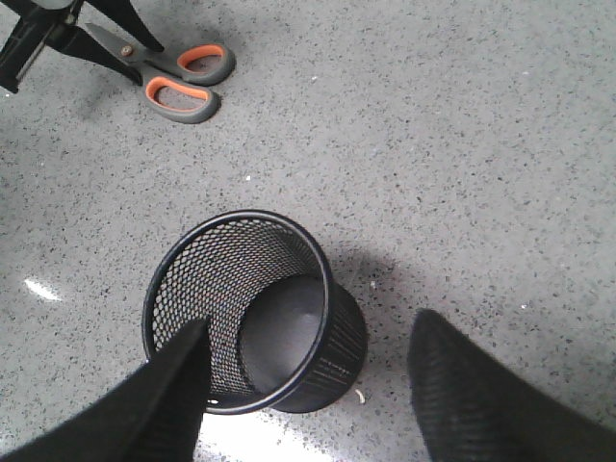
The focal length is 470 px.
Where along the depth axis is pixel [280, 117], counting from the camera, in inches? approx. 14.3 in
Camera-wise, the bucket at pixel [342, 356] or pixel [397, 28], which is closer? the bucket at pixel [342, 356]
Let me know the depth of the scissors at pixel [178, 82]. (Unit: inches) approx. 15.5 in
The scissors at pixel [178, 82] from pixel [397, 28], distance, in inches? approx. 7.2 in
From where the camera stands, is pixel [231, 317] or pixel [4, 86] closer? pixel [231, 317]
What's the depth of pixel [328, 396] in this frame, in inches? approx. 9.9 in
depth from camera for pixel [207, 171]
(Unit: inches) approx. 14.2 in
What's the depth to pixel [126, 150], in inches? approx. 15.5 in
